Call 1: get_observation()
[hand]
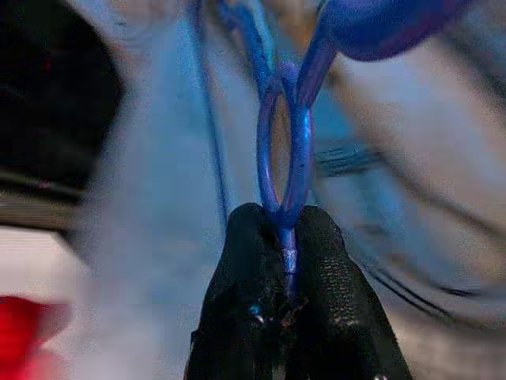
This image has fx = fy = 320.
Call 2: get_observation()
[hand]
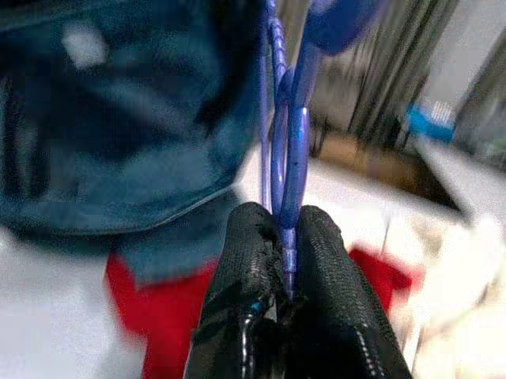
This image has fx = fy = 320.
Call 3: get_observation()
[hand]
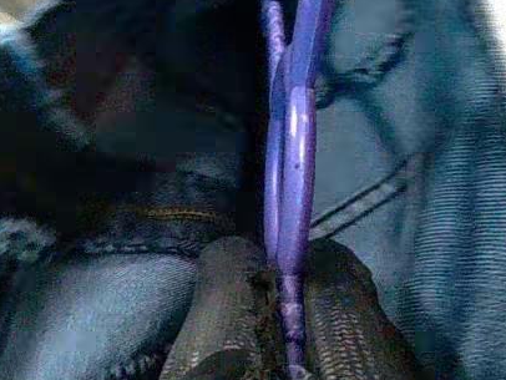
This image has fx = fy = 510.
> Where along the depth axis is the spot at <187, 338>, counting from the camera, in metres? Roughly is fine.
0.06m
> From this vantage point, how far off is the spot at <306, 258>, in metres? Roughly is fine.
0.08m
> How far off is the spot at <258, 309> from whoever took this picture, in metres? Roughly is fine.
0.07m
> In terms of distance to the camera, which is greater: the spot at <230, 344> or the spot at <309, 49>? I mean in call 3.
the spot at <309, 49>
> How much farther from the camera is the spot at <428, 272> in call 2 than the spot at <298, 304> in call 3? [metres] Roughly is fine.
0.23m
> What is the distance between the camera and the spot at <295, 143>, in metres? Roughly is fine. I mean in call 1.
0.07m
